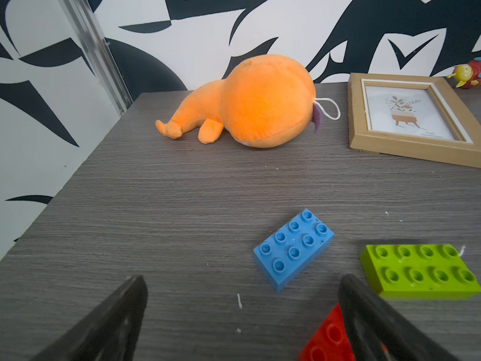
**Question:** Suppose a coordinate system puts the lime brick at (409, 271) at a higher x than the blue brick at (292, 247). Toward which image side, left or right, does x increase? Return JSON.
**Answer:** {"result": "right"}

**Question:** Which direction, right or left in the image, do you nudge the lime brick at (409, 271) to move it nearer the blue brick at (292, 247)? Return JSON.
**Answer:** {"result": "left"}

